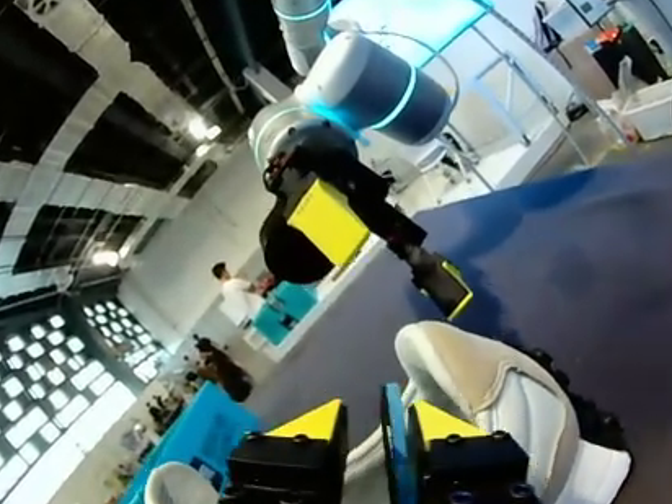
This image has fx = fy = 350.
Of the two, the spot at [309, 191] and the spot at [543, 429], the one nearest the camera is the spot at [543, 429].
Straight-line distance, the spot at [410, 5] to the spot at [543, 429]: two thousand one hundred forty-four millimetres.
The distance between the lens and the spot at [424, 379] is one hundred twenty-six millimetres.
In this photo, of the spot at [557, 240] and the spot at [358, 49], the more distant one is the spot at [358, 49].
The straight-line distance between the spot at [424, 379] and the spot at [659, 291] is one hundred sixty-seven millimetres.
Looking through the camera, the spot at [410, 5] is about one thousand five hundred ninety-five millimetres away.
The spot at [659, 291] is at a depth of one hundred forty-two millimetres.
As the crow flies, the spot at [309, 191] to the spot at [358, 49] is two hundred fifty-eight millimetres.
